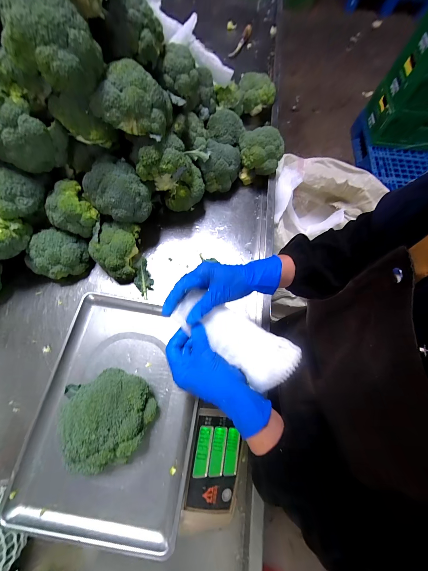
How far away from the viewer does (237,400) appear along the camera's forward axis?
267 millimetres

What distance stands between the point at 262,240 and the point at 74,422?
1.730ft

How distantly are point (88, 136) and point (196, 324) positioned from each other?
41.5 centimetres

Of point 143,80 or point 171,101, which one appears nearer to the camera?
point 143,80

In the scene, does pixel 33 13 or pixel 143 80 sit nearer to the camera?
pixel 33 13

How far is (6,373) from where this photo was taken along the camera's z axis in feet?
1.556

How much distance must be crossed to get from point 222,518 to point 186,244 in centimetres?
54.6

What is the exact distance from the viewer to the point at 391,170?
66.46 inches

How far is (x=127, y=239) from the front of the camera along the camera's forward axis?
49.2cm

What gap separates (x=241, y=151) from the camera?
0.625 metres

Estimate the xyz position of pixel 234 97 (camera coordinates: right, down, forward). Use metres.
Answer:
(0.061, -0.571, 0.679)

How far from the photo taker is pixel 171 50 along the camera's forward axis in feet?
1.585

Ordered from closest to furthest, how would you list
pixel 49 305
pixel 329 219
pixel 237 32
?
pixel 49 305 < pixel 329 219 < pixel 237 32

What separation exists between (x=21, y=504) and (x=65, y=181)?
0.540 metres

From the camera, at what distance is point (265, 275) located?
326mm

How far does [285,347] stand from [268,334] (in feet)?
0.088

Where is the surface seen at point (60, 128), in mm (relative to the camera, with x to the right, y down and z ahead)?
(-285, -291, 415)

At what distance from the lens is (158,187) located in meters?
0.520

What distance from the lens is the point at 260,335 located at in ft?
0.994

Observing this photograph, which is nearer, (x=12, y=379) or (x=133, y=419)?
(x=133, y=419)

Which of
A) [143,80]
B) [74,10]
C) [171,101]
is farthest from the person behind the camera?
[171,101]

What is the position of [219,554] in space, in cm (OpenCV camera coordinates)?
(1.0, 46.0, 38.3)

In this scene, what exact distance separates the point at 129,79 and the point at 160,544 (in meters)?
0.709
